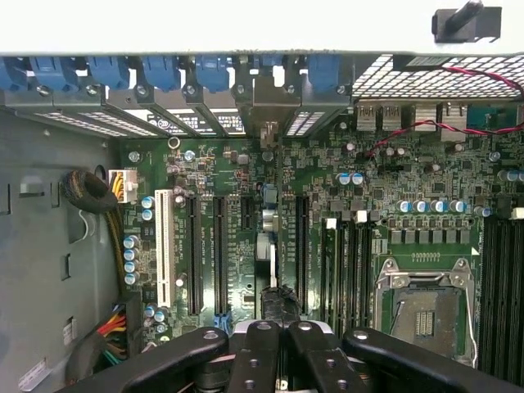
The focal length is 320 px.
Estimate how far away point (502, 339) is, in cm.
24.8
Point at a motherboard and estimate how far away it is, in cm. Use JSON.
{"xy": [372, 232], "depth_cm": 23.9}
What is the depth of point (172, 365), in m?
0.085
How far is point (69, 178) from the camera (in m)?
0.181
